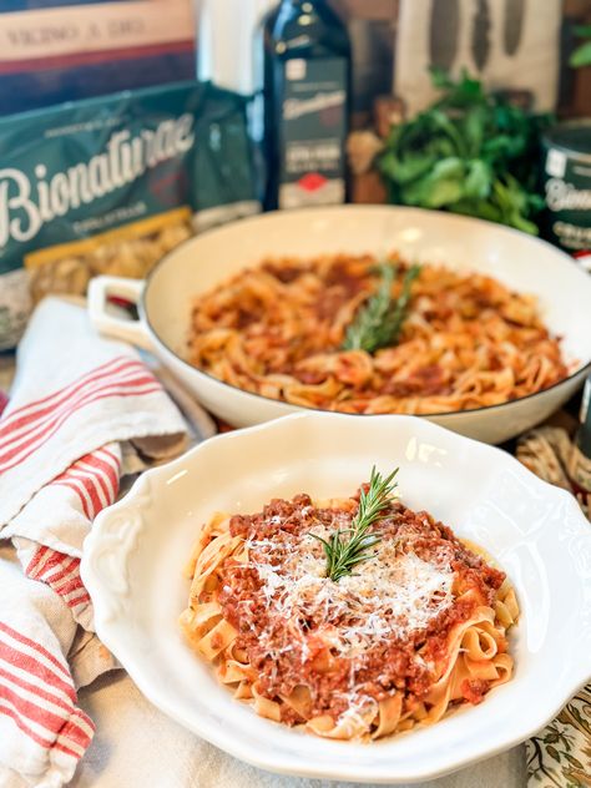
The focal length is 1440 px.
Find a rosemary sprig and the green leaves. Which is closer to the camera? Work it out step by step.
Rosemary sprig: at (359, 528), depth ≈ 74.8 cm
Green leaves: at (468, 156), depth ≈ 114.2 cm
Compare the depths: 74.8 < 114.2
Answer: rosemary sprig
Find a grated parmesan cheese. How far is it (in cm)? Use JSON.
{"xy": [354, 596], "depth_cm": 72.4}
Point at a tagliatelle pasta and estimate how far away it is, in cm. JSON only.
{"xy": [398, 378], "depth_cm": 97.2}
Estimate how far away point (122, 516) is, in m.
0.773
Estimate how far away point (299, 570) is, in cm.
73.7
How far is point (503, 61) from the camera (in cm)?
119.7
